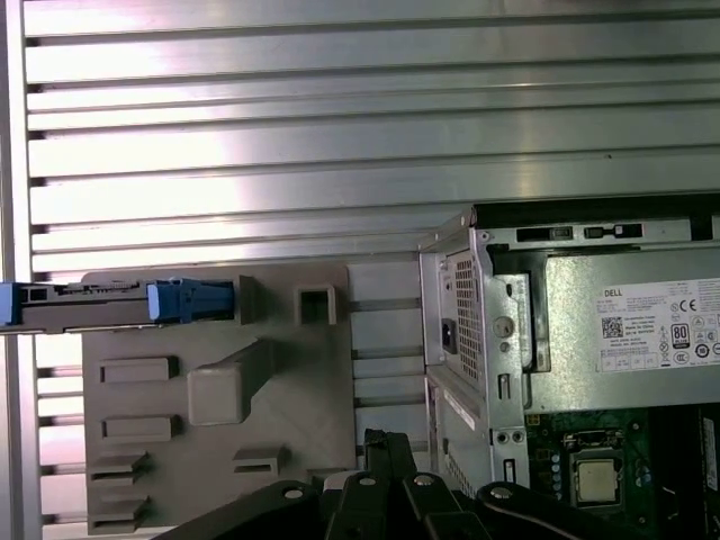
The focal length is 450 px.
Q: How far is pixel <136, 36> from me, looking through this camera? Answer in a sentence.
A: In camera coordinates, pixel <136, 36> has a depth of 14.8 inches.
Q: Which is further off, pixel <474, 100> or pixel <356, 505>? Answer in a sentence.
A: In terms of distance to the camera, between pixel <474, 100> and pixel <356, 505> the larger belongs to pixel <474, 100>.
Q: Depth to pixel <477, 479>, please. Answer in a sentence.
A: As far as I can tell, pixel <477, 479> is 8.7 inches from the camera.
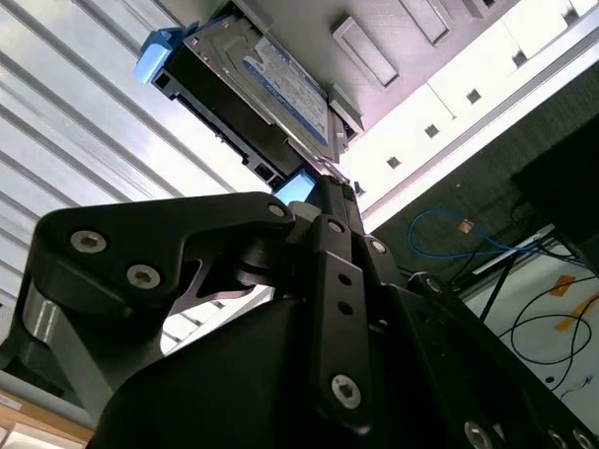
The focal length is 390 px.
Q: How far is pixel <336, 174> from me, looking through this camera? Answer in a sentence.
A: In camera coordinates, pixel <336, 174> has a depth of 7.2 inches.
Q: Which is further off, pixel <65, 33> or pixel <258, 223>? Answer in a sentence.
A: In terms of distance to the camera, between pixel <65, 33> and pixel <258, 223> the larger belongs to pixel <65, 33>.
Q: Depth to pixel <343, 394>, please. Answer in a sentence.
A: As far as I can tell, pixel <343, 394> is 2.6 inches from the camera.
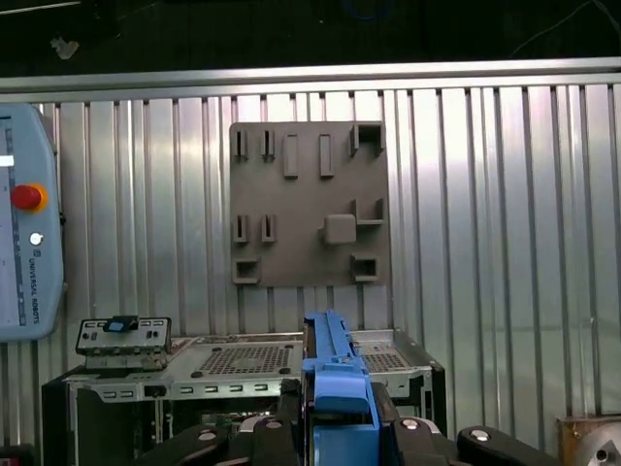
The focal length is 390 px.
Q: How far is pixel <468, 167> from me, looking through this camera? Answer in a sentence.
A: In camera coordinates, pixel <468, 167> has a depth of 20.4 inches.
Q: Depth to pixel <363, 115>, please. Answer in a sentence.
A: As far as I can tell, pixel <363, 115> is 20.4 inches from the camera.
